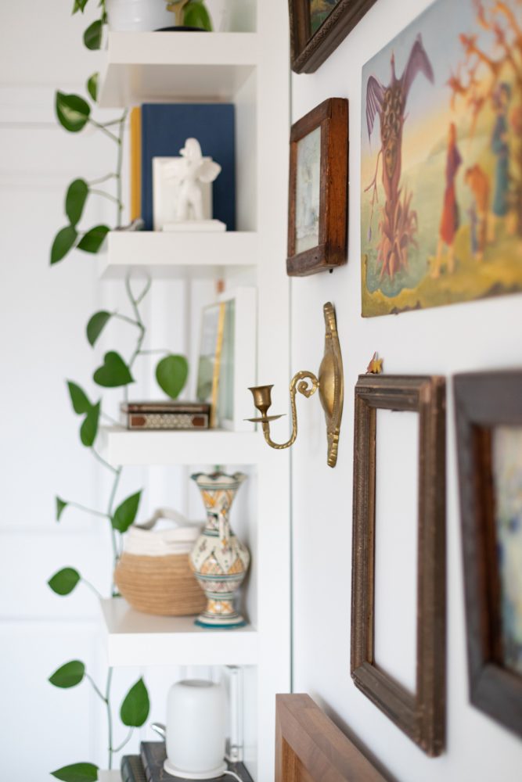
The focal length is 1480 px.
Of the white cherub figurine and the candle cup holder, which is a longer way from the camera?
white cherub figurine
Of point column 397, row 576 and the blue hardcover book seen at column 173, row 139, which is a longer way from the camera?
blue hardcover book seen at column 173, row 139
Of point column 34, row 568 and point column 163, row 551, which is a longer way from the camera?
point column 34, row 568
